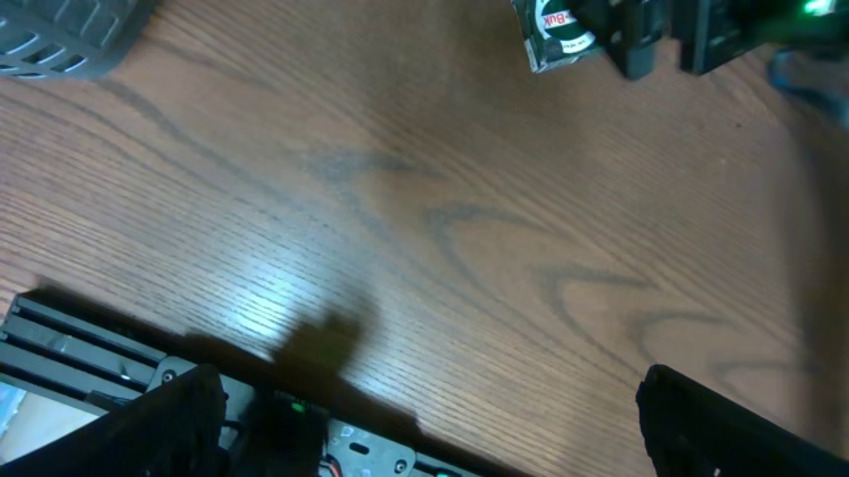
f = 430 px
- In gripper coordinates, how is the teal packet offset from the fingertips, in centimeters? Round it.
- right by 10 cm, up by 6 cm, forward by 29 cm
